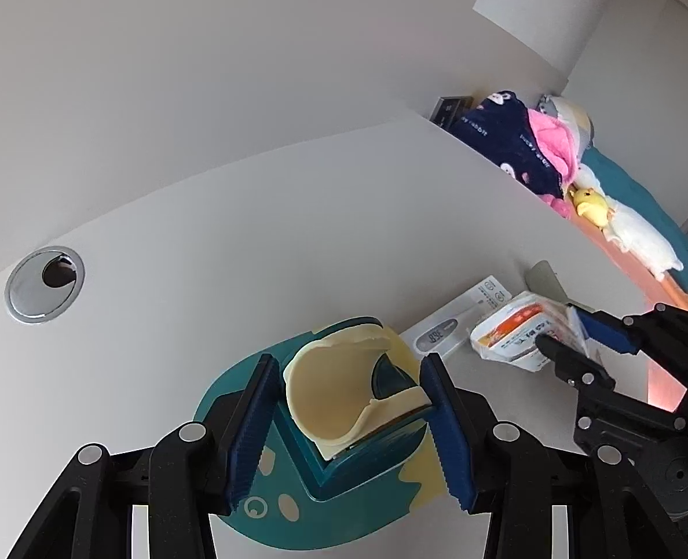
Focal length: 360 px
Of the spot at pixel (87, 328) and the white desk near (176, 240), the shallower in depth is the spot at pixel (87, 328).
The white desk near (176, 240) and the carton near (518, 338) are 241 millimetres apart.
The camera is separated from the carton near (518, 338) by 203 millimetres.
